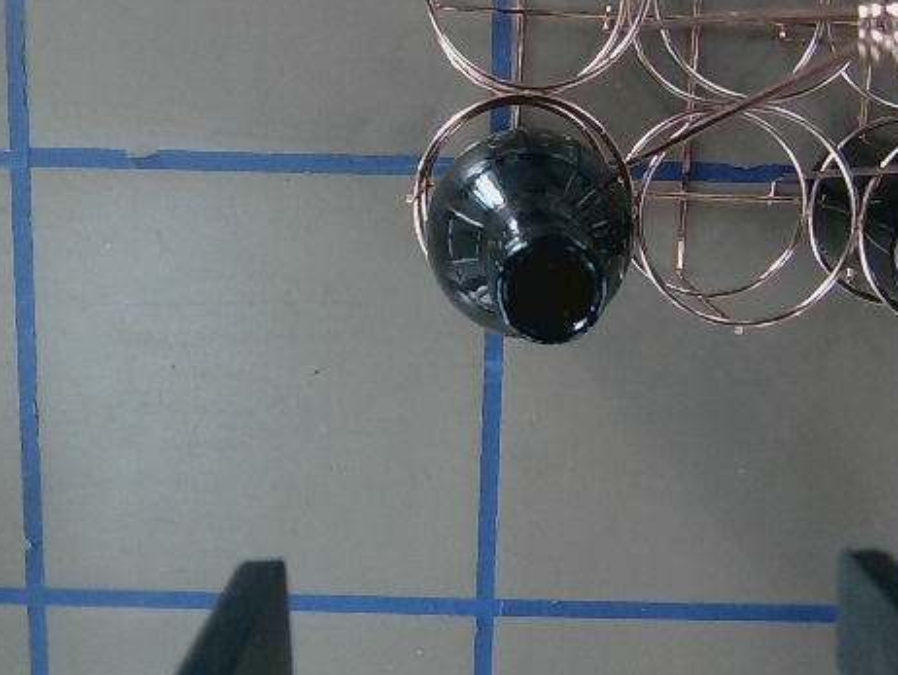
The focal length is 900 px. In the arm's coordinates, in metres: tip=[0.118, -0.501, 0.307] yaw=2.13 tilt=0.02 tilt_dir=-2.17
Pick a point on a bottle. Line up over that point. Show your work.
Bottle: pixel (518, 183)
Where the gripper would land: (520, 308)
Offset right in the picture ≈ -0.004 m
Offset up in the picture ≈ 0.067 m
Picture right, in the arm's axes = (cos(yaw), sin(yaw)) = (cos(2.13), sin(2.13)) = (-0.531, 0.848)
Picture up, in the arm's axes = (-sin(yaw), cos(yaw)) = (-0.848, -0.531)
Move = offset right × picture right + offset up × picture up = -0.004 × (-0.531, 0.848) + 0.067 × (-0.848, -0.531) = (-0.055, -0.039) m
New position = tip + move = (0.118, -0.501) + (-0.055, -0.039) = (0.063, -0.540) m
Distance to move = √((-0.055)² + (-0.039)²) = 0.067 m
Lined up before moving (within 0.02 m)? 0.067 ≥ 0.02, so no
